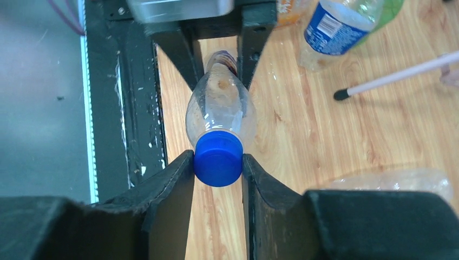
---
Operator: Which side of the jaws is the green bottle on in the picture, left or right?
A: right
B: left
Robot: A
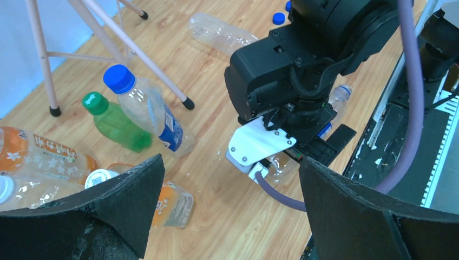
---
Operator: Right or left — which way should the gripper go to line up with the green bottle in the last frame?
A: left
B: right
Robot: A
